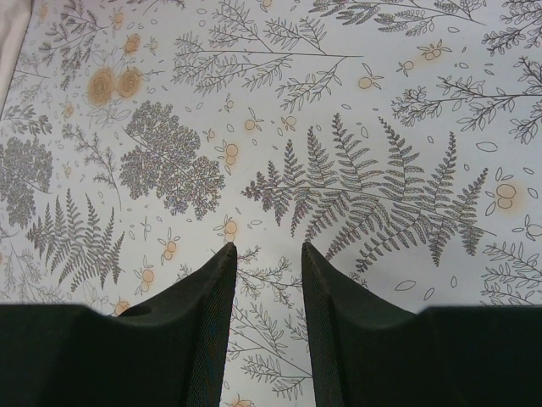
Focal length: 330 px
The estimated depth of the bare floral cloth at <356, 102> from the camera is 0.220 m.
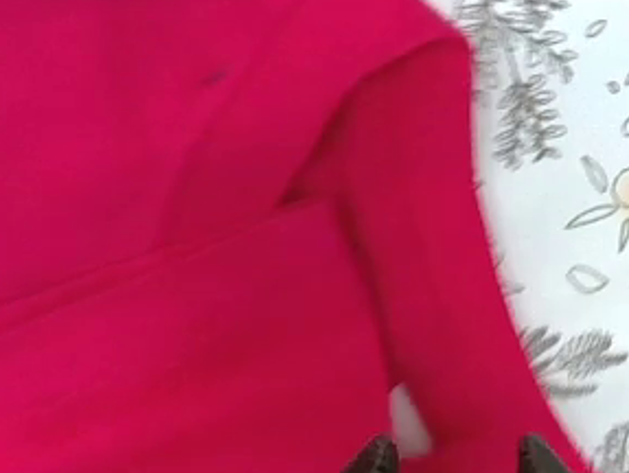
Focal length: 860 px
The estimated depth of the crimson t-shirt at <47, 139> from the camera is 0.181 m.
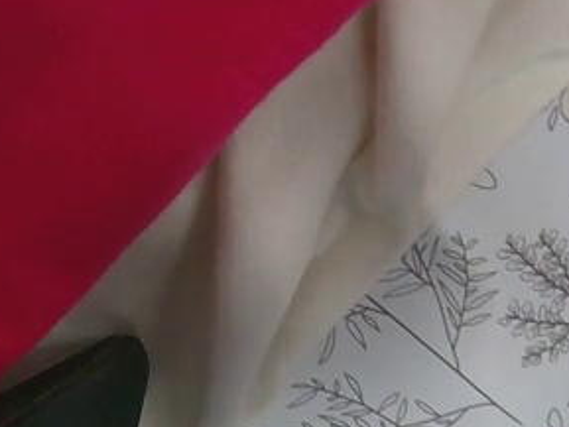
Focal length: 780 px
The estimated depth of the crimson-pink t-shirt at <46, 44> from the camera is 0.108 m.
